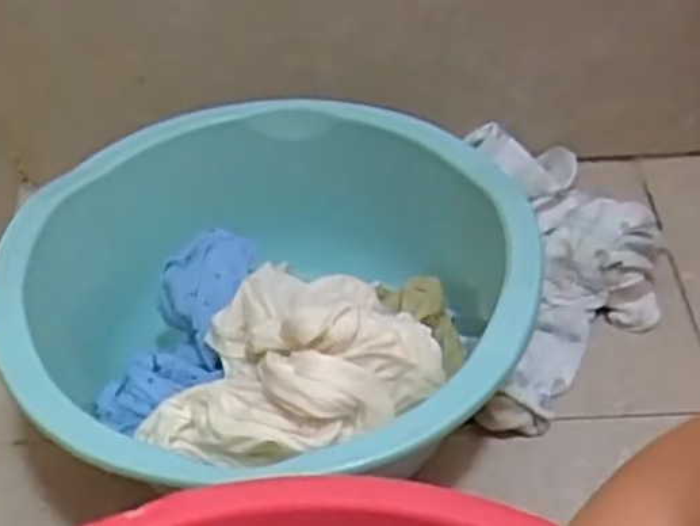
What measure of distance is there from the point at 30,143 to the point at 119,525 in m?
0.541

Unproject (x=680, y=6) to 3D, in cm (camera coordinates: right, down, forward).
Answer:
(30.6, -23.8, 83.8)

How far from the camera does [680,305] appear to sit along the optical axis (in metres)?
0.792

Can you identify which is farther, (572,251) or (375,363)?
(572,251)

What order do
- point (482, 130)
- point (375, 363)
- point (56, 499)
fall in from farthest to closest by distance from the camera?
point (482, 130) > point (56, 499) > point (375, 363)

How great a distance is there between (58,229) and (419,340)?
29.3 centimetres

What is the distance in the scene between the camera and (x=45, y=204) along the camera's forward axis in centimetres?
68.2

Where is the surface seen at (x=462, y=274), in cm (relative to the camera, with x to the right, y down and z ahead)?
(9.7, 1.0, 79.0)

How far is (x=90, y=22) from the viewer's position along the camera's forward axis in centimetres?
83.5

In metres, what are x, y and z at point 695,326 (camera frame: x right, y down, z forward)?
(0.299, 0.054, 0.782)

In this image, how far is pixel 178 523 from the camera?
45.6cm

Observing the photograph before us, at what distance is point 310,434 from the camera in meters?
0.553

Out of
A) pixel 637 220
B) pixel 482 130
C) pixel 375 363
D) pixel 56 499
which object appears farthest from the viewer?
pixel 482 130

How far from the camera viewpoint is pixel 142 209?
29.64 inches

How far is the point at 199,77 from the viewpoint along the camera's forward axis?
2.955 feet

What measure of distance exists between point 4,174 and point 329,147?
32.6 cm

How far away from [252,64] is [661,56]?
1.295 feet

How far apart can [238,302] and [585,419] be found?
11.64 inches

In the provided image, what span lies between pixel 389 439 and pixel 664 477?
23.4 cm

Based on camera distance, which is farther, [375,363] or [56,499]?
[56,499]

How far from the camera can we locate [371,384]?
57.0 cm

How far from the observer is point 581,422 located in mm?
726
